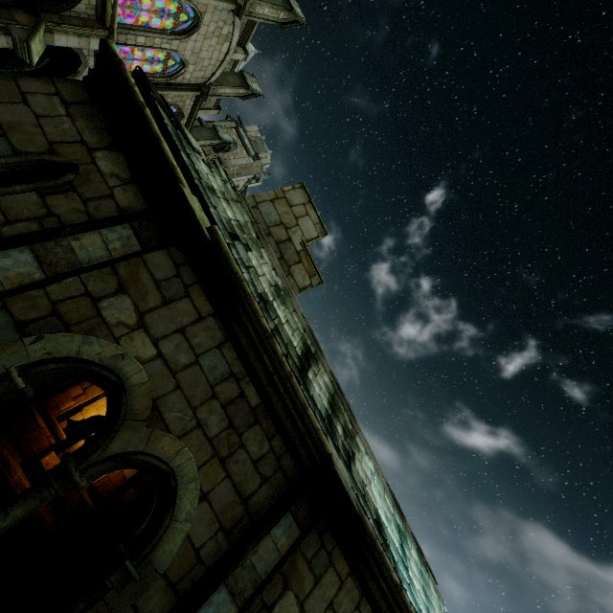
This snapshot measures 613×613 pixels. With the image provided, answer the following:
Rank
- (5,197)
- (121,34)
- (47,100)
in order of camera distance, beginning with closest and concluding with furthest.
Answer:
(5,197) < (47,100) < (121,34)

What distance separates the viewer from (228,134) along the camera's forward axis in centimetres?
2878

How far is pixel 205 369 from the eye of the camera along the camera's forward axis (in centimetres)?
348

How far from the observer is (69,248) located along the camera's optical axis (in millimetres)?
2996

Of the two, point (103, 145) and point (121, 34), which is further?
point (121, 34)

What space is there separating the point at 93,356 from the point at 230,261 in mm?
1675

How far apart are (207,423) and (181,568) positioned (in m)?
1.31

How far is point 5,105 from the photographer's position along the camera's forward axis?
302 cm

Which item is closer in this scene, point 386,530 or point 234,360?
point 234,360

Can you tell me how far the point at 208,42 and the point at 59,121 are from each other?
66.7 feet

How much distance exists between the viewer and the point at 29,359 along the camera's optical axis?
2635mm

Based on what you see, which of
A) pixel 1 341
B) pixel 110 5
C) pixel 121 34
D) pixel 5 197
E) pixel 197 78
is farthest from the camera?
pixel 197 78

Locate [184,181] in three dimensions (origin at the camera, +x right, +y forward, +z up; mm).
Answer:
(-1465, 3678, 1500)

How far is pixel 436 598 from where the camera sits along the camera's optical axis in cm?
618

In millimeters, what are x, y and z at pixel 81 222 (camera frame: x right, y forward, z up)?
(-2291, 3127, 855)

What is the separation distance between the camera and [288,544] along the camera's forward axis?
3459mm

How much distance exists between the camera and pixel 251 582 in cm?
315

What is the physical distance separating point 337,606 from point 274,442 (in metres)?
2.19

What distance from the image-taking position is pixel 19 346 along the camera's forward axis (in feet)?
8.59

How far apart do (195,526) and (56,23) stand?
16056mm

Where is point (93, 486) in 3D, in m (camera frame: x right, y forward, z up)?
(-8.10, 11.65, -6.83)

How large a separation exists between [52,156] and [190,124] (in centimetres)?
2521

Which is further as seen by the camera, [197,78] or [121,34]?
[197,78]
